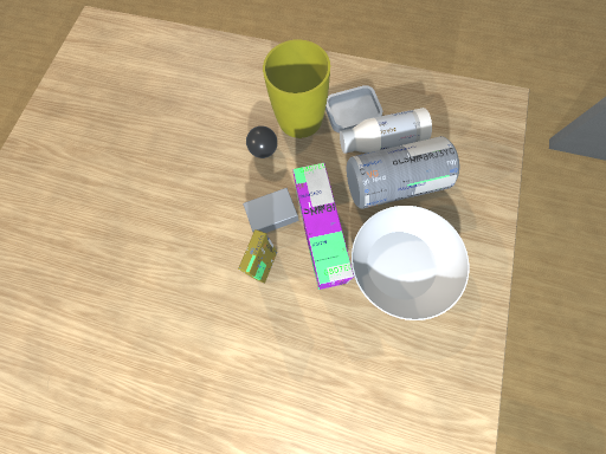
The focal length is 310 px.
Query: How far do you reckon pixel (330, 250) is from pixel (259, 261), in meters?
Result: 0.075
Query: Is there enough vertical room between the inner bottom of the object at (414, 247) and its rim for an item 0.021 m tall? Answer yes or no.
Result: yes
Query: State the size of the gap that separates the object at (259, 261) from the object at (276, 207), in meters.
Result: 0.022
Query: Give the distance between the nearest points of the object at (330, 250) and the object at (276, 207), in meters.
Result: 0.005
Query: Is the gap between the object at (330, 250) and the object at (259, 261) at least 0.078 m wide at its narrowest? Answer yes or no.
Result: no
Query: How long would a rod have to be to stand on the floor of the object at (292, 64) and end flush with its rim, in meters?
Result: 0.097
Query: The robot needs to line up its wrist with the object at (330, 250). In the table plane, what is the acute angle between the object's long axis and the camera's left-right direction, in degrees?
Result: 78
